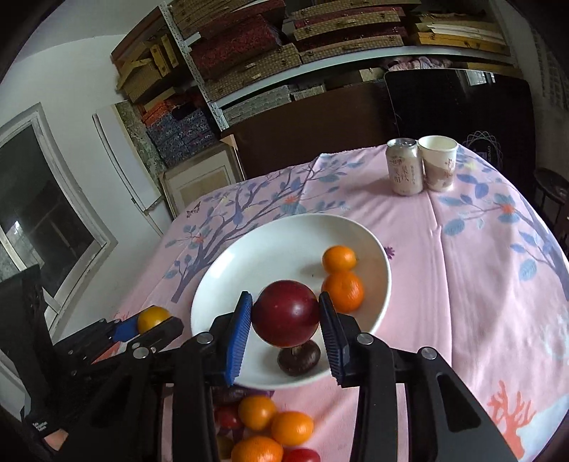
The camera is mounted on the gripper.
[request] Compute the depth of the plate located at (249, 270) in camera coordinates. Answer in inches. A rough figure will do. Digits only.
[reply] 13
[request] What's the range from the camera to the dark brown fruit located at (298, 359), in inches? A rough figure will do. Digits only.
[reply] 7
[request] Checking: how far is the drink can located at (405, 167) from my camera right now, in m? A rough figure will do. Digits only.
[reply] 0.30
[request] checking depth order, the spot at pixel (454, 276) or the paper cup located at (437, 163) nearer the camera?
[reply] spot at pixel (454, 276)
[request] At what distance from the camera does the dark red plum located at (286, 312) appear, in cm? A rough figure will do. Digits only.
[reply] 11
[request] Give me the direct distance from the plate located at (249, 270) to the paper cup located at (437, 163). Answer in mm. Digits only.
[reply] 350
